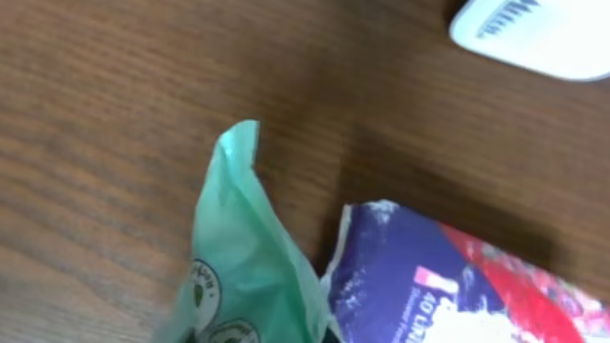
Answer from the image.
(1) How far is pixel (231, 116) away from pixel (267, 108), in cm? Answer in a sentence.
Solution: That's roughly 1.9 cm.
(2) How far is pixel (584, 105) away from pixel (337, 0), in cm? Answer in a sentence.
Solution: That's roughly 14.5 cm.
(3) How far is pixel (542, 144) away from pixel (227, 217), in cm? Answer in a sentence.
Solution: That's roughly 22.4 cm.
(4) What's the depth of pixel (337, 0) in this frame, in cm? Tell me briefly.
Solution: Looks like 25.2 cm.
